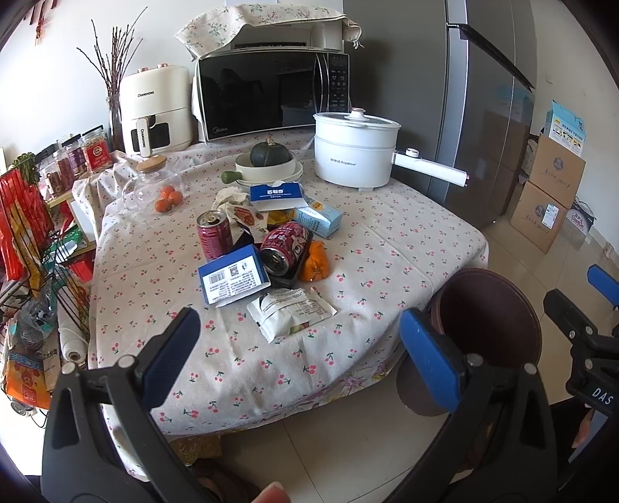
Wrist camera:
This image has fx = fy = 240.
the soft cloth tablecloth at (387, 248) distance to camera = 395 millimeters
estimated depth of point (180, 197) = 546 millimeters
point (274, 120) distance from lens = 626 millimeters
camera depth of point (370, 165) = 539 millimeters
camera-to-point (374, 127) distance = 476 millimeters
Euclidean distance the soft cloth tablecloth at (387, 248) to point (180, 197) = 494 millimeters
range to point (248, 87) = 533 millimeters
